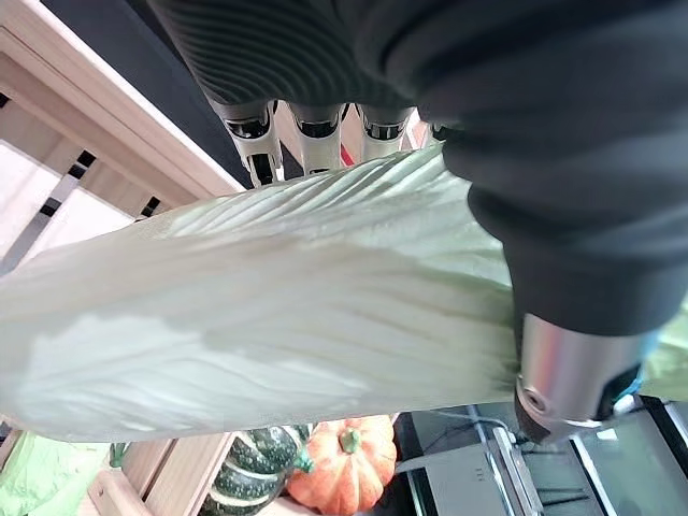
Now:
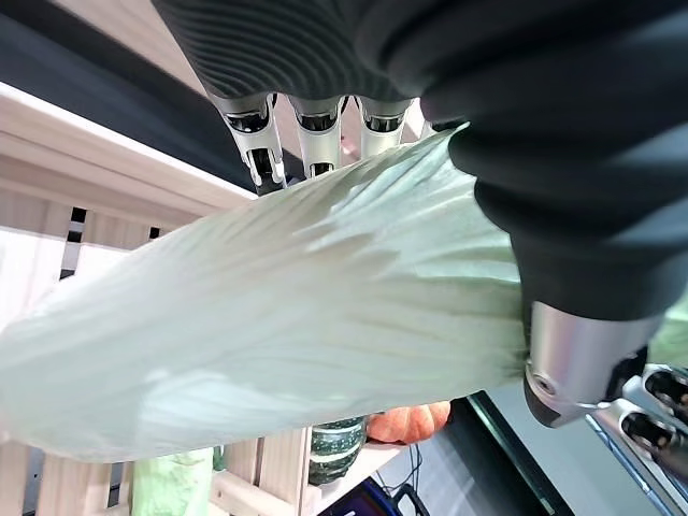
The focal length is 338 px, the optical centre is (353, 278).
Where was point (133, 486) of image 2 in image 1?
[12, 452]
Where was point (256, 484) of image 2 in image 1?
[143, 498]
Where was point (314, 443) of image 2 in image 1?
[219, 477]
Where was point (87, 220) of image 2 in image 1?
[92, 167]
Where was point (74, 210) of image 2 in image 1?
[84, 153]
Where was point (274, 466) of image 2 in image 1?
[170, 484]
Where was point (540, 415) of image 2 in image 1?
on the gripper
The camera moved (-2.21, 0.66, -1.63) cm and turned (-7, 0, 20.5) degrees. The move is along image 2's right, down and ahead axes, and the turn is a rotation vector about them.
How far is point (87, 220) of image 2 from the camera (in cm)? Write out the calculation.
Same point in image 1: (92, 167)
Lens distortion: small
With the camera's turn undone = (92, 167) rotated by (7, 0, -20.5) degrees = (53, 224)
Shift in x = 53 - 87 = -34 px
Pixels from centre = 53 - 353 = -300 px
Depth = (focal length · move right - pixels from centre · move ahead) / shift = (338 · (-2.21) - (-300) · (-1.63)) / (-34) = (-746.98 - 489) / (-34) = -1235.98 / (-34) = 36.4 cm
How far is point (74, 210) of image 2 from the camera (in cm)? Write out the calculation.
Same point in image 1: (84, 153)
Lens distortion: small
With the camera's turn undone = (84, 153) rotated by (7, 0, -20.5) degrees = (39, 213)
Shift in x = 39 - 74 = -35 px
Pixels from centre = 39 - 353 = -314 px
Depth = (focal length · move right - pixels from centre · move ahead) / shift = (338 · (-2.21) - (-314) · (-1.63)) / (-35) = (-746.98 - 511.82) / (-35) = -1258.8 / (-35) = 36.0 cm
